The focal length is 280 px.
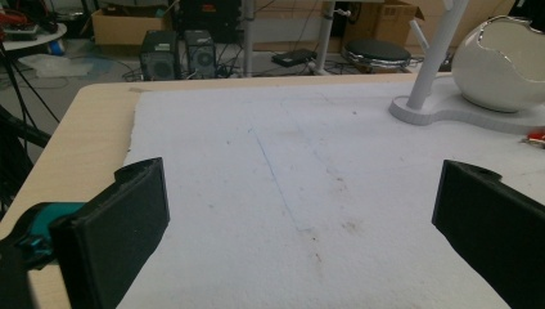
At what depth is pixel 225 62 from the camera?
6.916ft

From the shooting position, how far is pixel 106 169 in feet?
0.922

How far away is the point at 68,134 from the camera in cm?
32.4

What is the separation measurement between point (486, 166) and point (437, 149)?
0.050 m

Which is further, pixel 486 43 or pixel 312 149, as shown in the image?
pixel 486 43

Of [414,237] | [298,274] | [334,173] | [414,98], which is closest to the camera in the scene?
[298,274]

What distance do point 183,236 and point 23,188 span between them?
173 millimetres

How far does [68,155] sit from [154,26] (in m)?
2.092

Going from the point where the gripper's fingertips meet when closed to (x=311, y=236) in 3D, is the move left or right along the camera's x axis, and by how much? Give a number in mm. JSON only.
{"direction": "right", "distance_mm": 20}

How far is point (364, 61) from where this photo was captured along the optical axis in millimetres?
1260

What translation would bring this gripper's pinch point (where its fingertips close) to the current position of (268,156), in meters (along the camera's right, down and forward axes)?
(-0.014, -0.005, 0.174)

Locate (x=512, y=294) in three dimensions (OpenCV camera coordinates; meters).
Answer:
(0.055, 0.032, 0.064)

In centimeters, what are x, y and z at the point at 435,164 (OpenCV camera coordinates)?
(17.5, 1.1, 29.9)

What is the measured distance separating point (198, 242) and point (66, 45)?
9.178 feet

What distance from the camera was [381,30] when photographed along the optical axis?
209.0cm

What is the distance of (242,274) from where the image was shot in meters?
0.185

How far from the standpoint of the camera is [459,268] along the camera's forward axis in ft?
0.658

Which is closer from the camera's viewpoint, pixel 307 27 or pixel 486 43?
pixel 486 43

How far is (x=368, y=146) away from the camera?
12.48 inches

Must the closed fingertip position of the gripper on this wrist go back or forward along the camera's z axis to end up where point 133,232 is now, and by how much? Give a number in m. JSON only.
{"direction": "back", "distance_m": 0.046}

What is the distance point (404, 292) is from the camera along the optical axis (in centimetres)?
18.3

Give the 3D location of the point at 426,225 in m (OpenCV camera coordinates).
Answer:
(0.127, 0.059, 0.230)

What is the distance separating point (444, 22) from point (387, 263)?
10.71 inches

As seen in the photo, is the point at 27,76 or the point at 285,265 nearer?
the point at 285,265

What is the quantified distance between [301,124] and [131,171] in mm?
280

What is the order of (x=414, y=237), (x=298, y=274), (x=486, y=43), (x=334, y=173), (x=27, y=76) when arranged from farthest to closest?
(x=27, y=76)
(x=486, y=43)
(x=334, y=173)
(x=414, y=237)
(x=298, y=274)

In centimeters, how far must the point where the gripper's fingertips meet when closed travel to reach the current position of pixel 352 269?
11.8
